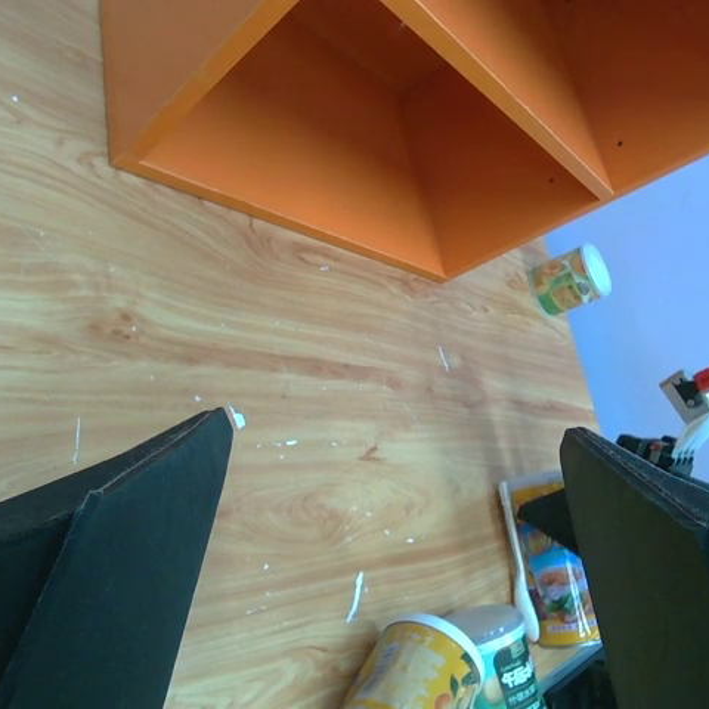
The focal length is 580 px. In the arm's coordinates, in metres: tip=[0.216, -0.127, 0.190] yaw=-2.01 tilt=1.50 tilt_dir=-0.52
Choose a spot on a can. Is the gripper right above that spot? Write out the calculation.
Can: pixel (424, 663)
Where the gripper would land: (79, 550)
Error right in the image: about 0.178 m
Error up in the image: about -0.030 m
Image right, in the arm's axes = (cos(yaw), sin(yaw)) = (cos(-2.01), sin(-2.01)) = (-0.425, -0.905)
Image up, in the arm's axes = (-sin(yaw), cos(yaw)) = (0.905, -0.425)
Move = error right * image right + error up * image up = 0.178 * (-0.425, -0.905) + (-0.030) * (0.905, -0.425) = (-0.103, -0.148) m
Goal = tip + move = (0.216, -0.127) + (-0.103, -0.148) = (0.113, -0.275) m
Distance to move = sqrt((-0.103)^2 + (-0.148)^2) = 0.180 m
Lined up (within 0.02 m)? 0.180 >= 0.02, so no
